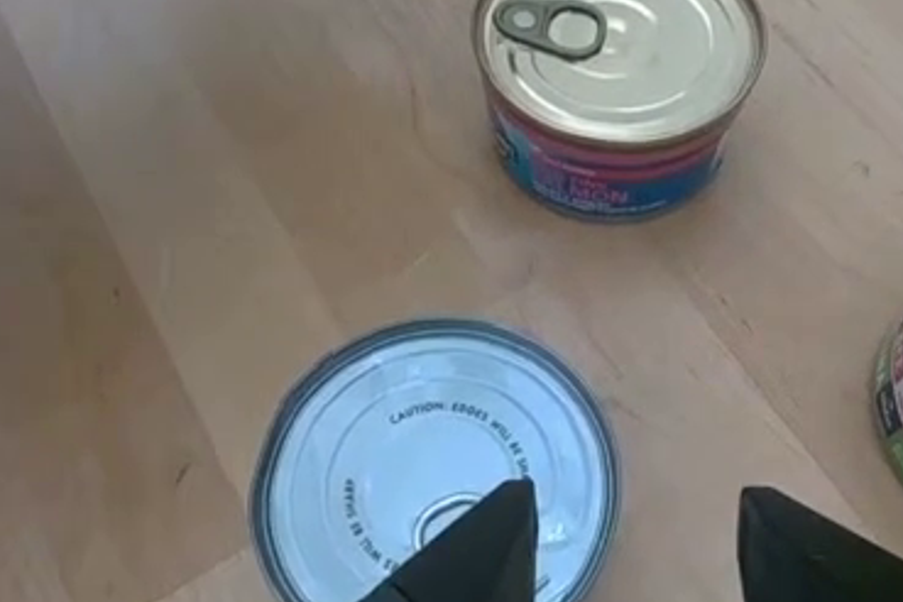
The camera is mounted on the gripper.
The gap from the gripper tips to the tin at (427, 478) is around 0.09 m.
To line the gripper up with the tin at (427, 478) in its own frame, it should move 0.04 m left and 0.03 m down.
